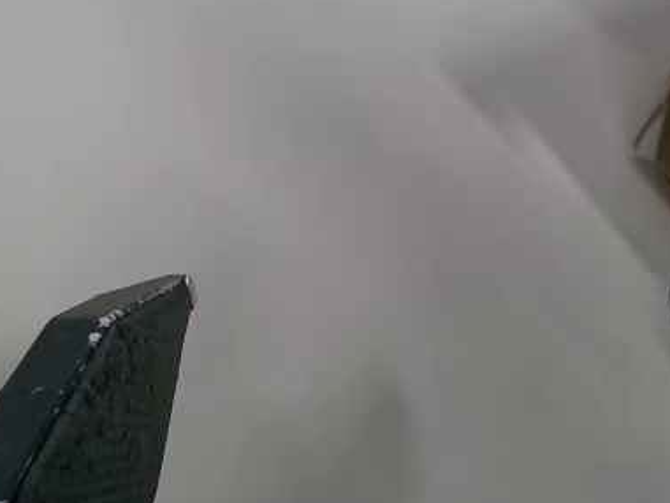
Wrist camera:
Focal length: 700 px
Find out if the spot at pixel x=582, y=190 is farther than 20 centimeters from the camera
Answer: no
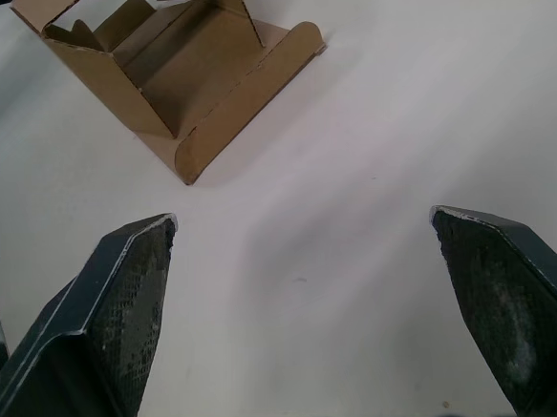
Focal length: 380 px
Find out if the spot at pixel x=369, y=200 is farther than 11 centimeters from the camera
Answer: yes
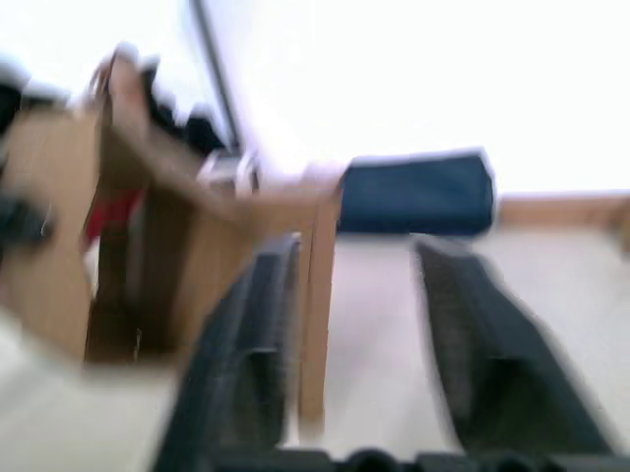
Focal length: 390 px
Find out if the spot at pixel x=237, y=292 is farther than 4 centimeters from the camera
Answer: yes
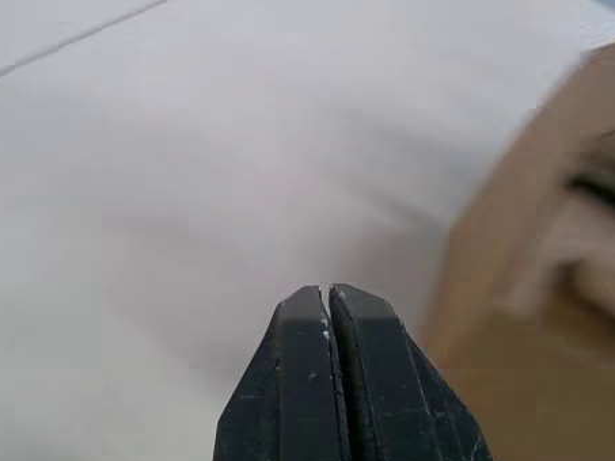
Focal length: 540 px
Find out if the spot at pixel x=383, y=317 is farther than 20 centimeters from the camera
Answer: no
